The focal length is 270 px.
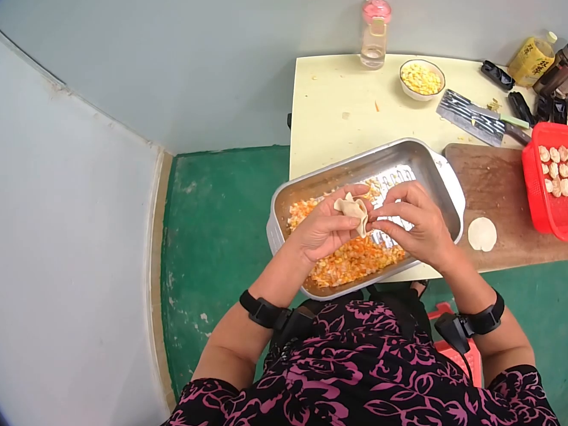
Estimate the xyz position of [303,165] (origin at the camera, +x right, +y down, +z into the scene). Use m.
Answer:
(0.043, -0.107, 0.586)

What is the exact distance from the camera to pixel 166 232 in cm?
145.0

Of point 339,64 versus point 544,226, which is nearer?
point 544,226

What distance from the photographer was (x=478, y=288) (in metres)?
0.259

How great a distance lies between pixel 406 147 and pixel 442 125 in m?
0.135

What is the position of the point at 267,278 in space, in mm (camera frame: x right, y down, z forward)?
(-25, 90, 362)

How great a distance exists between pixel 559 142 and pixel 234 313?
2.730ft

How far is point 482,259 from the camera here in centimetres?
43.6

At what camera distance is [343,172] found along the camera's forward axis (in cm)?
52.7

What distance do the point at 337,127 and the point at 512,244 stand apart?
0.496 metres

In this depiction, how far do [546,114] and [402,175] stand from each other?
20.39 inches

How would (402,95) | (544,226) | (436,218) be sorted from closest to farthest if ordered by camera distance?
1. (436,218)
2. (544,226)
3. (402,95)

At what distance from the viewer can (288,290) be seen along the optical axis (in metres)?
0.356

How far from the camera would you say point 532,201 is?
15.05 inches

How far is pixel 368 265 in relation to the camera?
48.7 cm

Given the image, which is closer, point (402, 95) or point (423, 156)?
point (423, 156)

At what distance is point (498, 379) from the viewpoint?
0.193m

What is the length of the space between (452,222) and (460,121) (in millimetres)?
272

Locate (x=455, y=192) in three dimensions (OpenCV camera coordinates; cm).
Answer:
(33.2, -3.9, 43.7)

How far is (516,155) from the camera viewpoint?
0.434 meters

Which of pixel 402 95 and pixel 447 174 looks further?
pixel 402 95

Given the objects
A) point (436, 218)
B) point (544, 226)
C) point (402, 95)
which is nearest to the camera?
point (436, 218)

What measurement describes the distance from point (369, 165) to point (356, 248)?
0.191m
